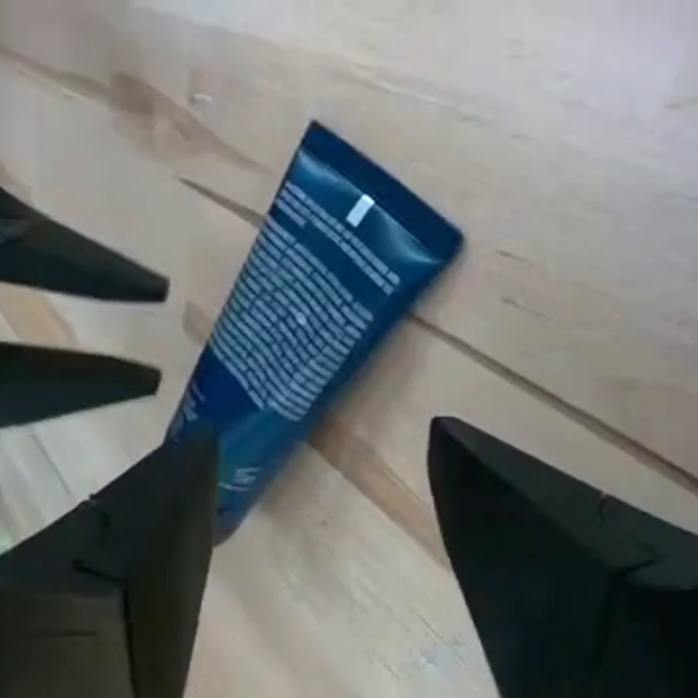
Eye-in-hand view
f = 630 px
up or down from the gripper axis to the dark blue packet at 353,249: Up.
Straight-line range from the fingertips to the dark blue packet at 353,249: 4.0 centimeters.
